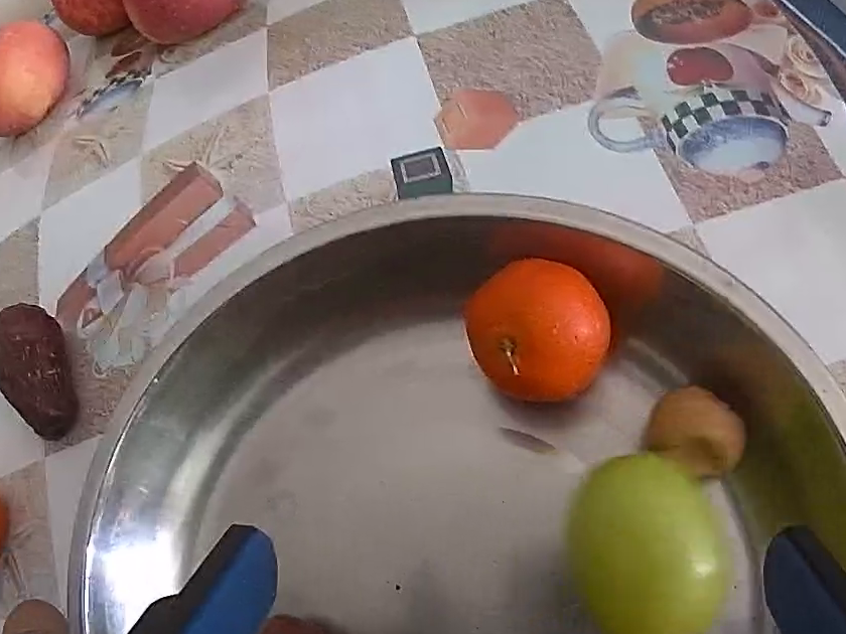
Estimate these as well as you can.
Q1. Before I do anything, I need to know how wide the tangerine at (538, 324) is. No need to be exact.
A1. 4 centimetres

Q2. For this image, determine the depth of the small brown fruit at (695, 429). No need to be exact.
A2. 16 centimetres

Q3. the steel bowl at (319, 406) or the tangerine at (538, 324) nearer to camera
A3. the tangerine

